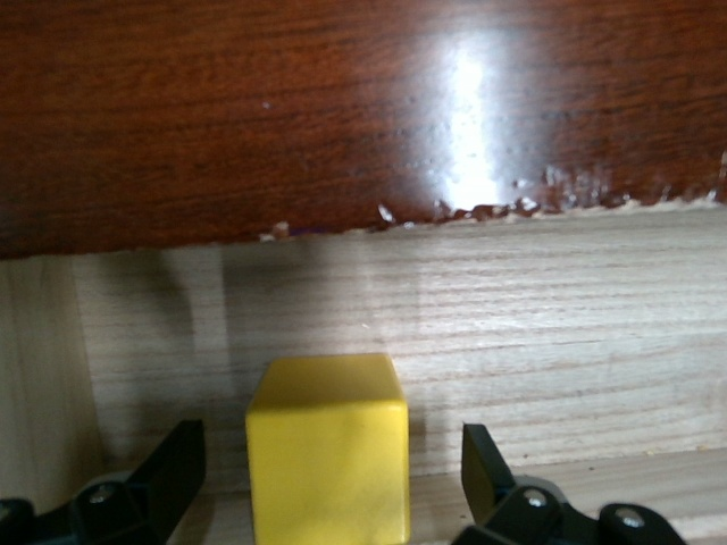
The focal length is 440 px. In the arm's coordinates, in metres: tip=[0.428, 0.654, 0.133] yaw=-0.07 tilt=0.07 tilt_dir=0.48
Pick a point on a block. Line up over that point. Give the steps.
Block: pixel (331, 449)
Spot straight below the gripper: (337, 434)
Offset right in the image: about -0.002 m
Offset up in the image: about 0.010 m (as if seen from straight overhead; perspective puts the point's pixel below the landing spot)
Image right, in the arm's axes = (cos(yaw), sin(yaw)) = (cos(-0.07), sin(-0.07)) = (0.998, -0.070)
Image up, in the arm's axes = (-sin(yaw), cos(yaw)) = (0.070, 0.998)
Move = offset right * image right + offset up * image up = -0.002 * (0.998, -0.070) + 0.010 * (0.070, 0.998) = (-0.001, 0.010) m
Goal = tip + move = (0.428, 0.654) + (-0.001, 0.010) = (0.427, 0.664) m
Distance to move = sqrt((-0.001)^2 + 0.010^2) = 0.010 m
Lined up to begin with (within 0.02 m)? 0.010 < 0.02, so yes
